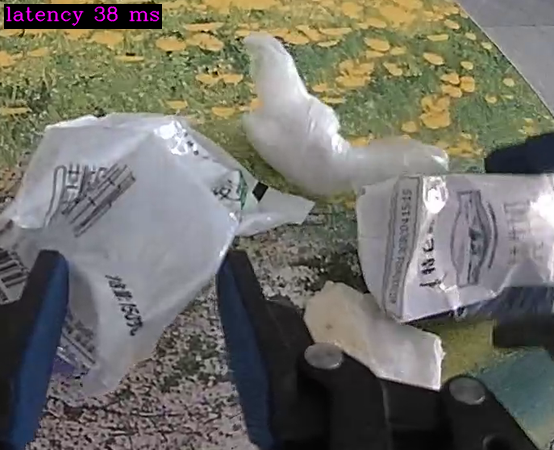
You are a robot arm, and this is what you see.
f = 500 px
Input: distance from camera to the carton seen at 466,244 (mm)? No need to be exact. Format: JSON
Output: {"value_mm": 195}
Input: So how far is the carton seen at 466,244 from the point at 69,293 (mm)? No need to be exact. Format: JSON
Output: {"value_mm": 152}
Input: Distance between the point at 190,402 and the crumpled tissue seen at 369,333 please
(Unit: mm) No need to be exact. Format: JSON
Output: {"value_mm": 71}
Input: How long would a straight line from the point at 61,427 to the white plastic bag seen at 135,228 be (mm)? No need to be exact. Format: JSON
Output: {"value_mm": 77}
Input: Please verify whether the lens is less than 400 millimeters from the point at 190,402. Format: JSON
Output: {"value": true}
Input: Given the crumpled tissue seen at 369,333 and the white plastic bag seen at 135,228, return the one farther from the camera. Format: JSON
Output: {"value": "crumpled tissue"}
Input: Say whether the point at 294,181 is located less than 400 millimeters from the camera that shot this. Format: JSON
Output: {"value": true}
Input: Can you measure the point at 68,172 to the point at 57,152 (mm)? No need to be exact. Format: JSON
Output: {"value_mm": 7}
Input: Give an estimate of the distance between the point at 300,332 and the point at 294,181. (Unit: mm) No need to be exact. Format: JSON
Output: {"value_mm": 131}
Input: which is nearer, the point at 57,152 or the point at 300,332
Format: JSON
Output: {"value": "point at 300,332"}
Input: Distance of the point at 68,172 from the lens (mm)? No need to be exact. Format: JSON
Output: {"value_mm": 120}
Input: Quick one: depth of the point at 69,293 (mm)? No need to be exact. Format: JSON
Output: {"value_mm": 110}
